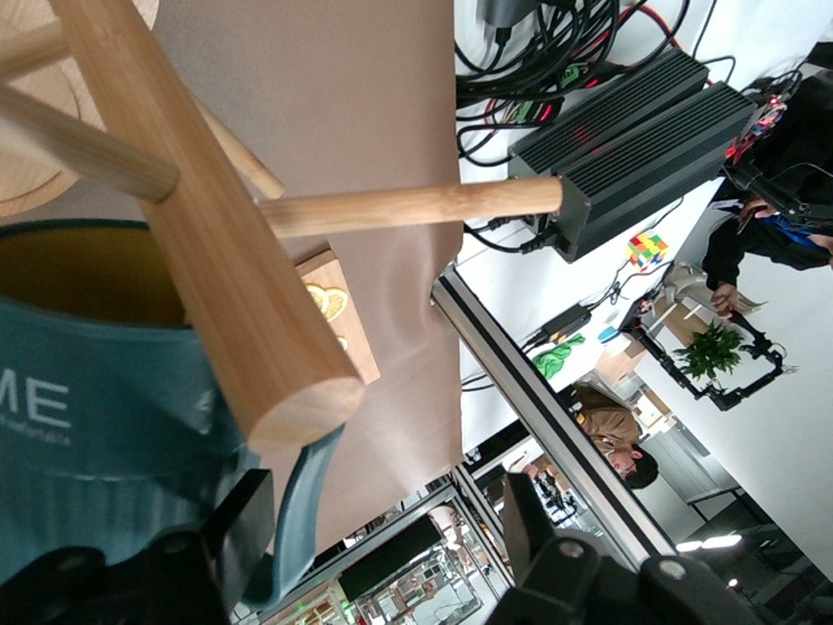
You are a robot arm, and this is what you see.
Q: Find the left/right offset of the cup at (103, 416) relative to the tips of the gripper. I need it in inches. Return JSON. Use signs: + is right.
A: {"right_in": -2.3}
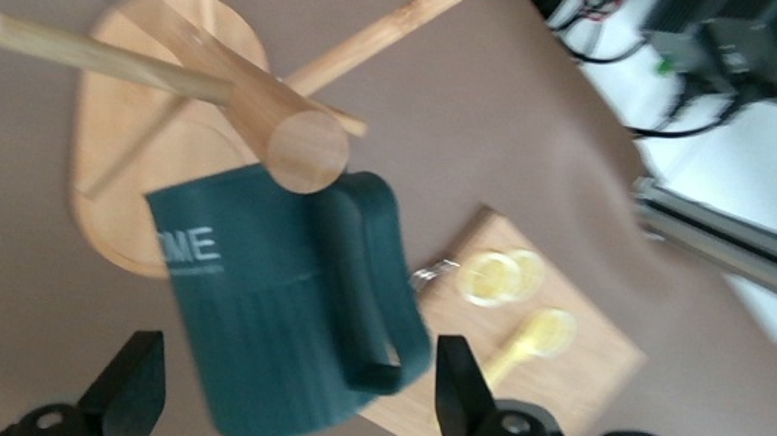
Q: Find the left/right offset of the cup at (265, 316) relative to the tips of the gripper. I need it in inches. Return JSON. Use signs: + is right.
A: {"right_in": -0.5}
